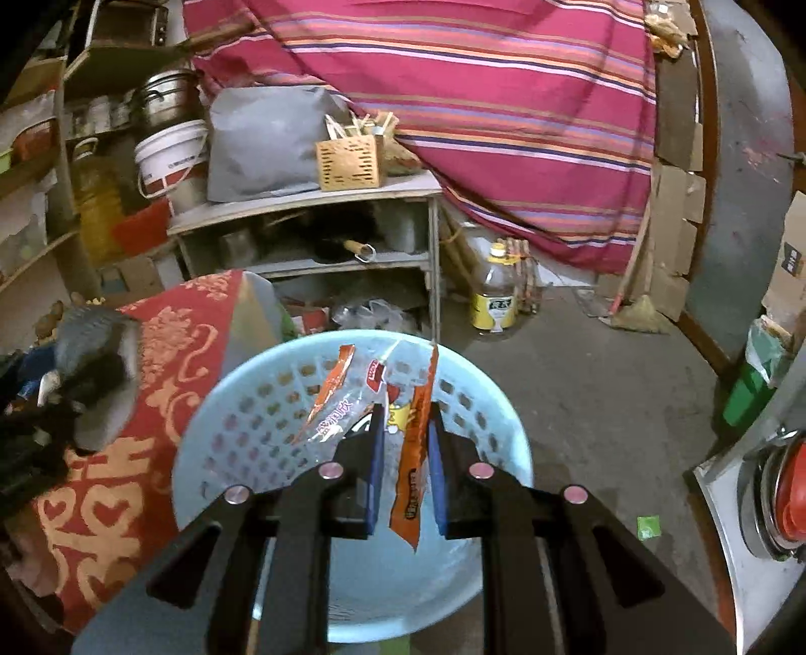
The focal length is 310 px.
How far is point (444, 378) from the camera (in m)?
0.265
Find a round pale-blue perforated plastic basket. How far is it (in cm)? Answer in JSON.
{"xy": [256, 449], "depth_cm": 25.6}
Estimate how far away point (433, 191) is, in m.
0.633
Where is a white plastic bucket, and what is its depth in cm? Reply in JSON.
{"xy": [172, 155], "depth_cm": 68.2}
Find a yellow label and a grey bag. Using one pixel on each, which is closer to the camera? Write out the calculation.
Yellow label: at (493, 315), depth ~ 99.2 cm
Grey bag: at (267, 130), depth ~ 62.2 cm
Depths: 62.2 < 99.2
Answer: grey bag
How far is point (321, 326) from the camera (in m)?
0.955
